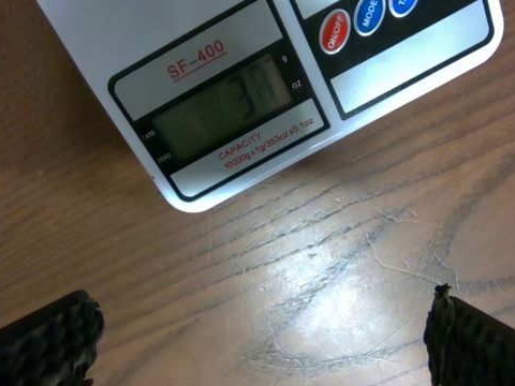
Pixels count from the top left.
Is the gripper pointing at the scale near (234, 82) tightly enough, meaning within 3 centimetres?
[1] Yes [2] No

[2]

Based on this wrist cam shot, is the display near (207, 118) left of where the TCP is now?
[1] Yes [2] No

[1]

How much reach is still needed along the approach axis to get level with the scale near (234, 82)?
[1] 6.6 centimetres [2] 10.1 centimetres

[1]

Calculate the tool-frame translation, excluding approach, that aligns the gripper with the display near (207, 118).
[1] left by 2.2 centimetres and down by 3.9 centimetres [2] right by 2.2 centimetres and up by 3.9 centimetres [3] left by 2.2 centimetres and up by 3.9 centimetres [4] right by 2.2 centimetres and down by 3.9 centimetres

[3]

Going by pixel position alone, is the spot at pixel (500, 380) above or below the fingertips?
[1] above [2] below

[2]

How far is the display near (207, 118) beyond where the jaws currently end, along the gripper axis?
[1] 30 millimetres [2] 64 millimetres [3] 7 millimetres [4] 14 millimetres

[2]

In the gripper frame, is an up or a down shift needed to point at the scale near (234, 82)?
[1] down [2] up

[2]

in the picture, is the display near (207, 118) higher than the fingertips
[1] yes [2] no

[1]

